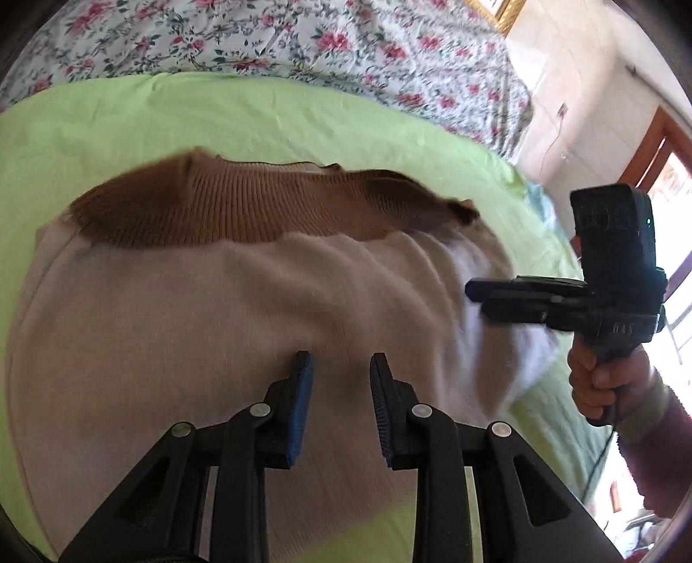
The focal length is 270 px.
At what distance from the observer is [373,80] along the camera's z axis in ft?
1.023

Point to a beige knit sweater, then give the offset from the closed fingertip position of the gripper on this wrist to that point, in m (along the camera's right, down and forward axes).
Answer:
(225, 328), offset (-0.056, -0.017, -0.008)

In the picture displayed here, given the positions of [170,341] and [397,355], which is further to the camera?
[397,355]

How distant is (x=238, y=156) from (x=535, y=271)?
456 mm

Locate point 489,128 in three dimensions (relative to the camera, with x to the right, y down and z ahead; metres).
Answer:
(0.393, -0.430, 0.531)

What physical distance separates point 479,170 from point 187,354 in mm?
688

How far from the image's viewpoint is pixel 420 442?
2.74 inches

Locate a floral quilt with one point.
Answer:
[302,39]

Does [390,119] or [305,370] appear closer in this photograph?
[305,370]

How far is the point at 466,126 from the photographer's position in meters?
0.488

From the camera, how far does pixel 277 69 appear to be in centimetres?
25.7

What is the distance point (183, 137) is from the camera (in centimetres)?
21.8

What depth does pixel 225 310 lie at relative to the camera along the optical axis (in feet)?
0.419

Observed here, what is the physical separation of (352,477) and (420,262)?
148 millimetres

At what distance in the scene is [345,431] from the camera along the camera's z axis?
0.369ft

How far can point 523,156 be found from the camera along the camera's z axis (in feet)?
3.361

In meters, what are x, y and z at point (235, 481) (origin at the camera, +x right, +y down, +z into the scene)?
(-0.026, 0.047, 0.050)

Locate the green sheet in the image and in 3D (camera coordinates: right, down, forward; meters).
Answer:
(259, 116), at (-0.099, -0.213, 0.265)

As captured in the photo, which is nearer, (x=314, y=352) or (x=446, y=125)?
(x=314, y=352)

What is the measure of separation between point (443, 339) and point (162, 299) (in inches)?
6.55
